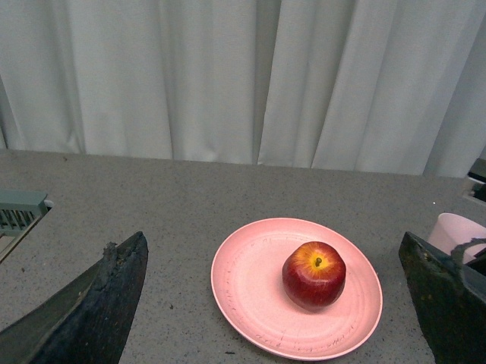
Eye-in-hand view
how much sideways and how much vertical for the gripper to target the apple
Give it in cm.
7.7 to the right, then 20.0 down
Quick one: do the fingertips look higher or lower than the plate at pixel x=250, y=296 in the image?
higher
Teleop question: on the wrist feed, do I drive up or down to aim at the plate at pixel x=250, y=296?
down
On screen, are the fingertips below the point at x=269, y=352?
no
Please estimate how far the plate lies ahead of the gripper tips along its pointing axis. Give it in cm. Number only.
19.8
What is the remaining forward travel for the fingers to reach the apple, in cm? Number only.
18.5
